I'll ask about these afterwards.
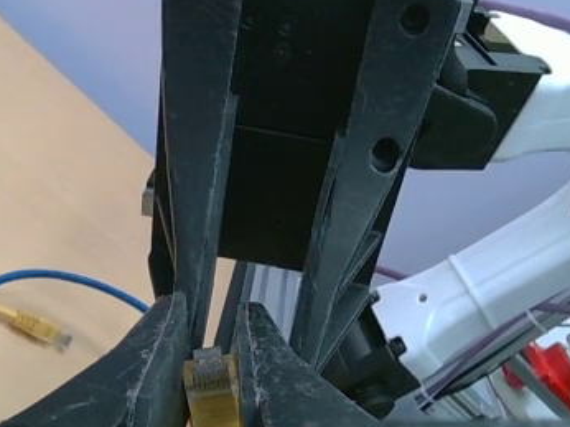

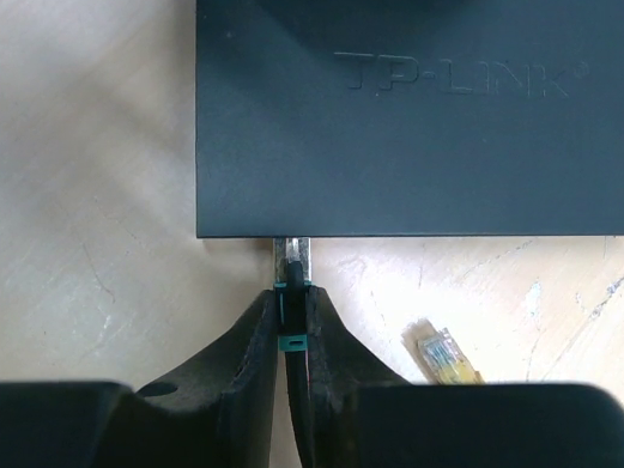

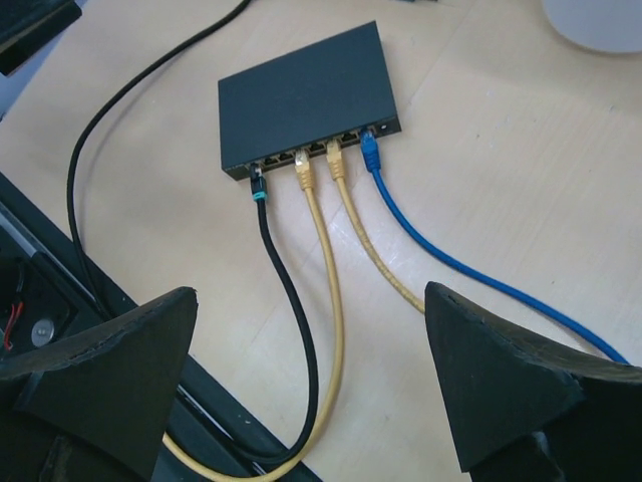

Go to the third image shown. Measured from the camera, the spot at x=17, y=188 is 19.1 inches away.
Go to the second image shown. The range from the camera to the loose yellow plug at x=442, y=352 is 6.4 inches.
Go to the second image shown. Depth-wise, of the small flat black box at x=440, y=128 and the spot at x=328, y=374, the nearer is the spot at x=328, y=374.
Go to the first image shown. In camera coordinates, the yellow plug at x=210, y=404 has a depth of 5.3 inches.
